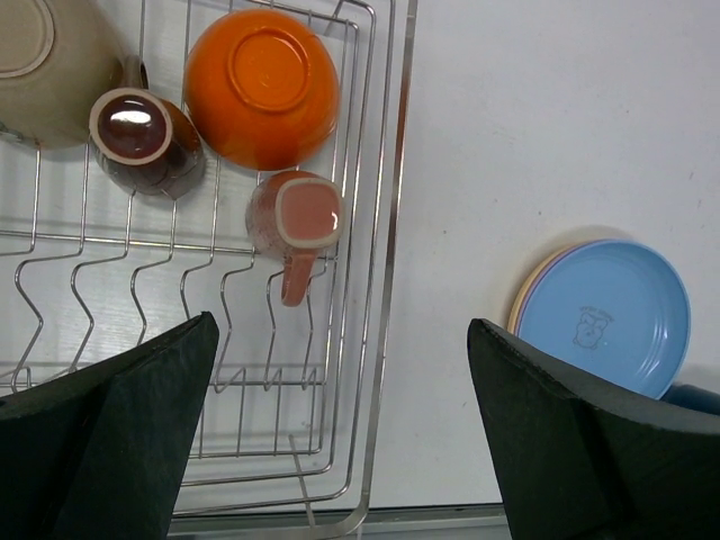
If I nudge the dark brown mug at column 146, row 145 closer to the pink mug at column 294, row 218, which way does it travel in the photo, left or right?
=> Right
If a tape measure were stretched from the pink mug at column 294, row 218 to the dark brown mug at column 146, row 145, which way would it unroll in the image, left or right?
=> Left
